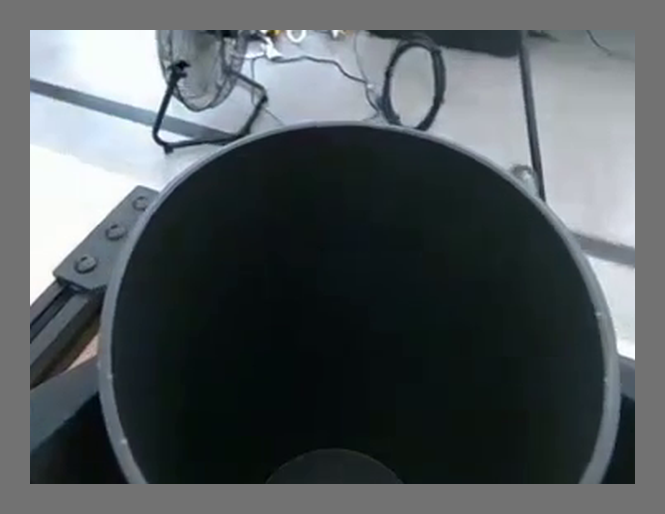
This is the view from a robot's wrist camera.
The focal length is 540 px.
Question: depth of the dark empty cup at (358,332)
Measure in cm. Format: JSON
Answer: {"value_cm": 13.6}

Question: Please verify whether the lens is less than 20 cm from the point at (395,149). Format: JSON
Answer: {"value": true}

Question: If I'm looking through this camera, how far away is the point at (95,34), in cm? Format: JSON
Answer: {"value_cm": 206.7}

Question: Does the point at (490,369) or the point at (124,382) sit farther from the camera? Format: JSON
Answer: {"value": "point at (490,369)"}

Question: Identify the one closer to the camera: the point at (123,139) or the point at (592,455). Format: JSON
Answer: {"value": "point at (592,455)"}

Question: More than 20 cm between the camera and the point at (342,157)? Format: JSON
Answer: {"value": false}

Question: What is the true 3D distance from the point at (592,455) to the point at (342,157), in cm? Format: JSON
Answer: {"value_cm": 6.3}

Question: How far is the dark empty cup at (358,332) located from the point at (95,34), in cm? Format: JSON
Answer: {"value_cm": 233.8}

